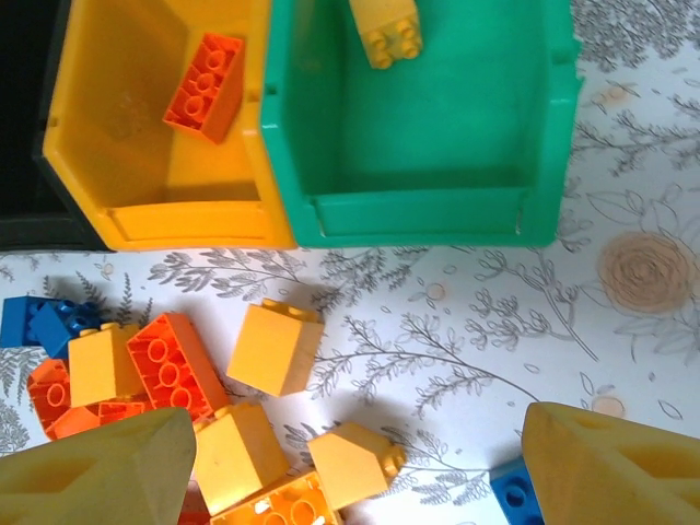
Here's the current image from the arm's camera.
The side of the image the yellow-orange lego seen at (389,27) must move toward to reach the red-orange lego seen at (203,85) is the left.
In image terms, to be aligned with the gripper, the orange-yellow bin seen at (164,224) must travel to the right.
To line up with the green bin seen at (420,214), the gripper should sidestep right.
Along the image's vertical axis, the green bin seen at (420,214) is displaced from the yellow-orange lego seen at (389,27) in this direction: down.
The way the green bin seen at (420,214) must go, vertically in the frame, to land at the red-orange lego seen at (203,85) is up.
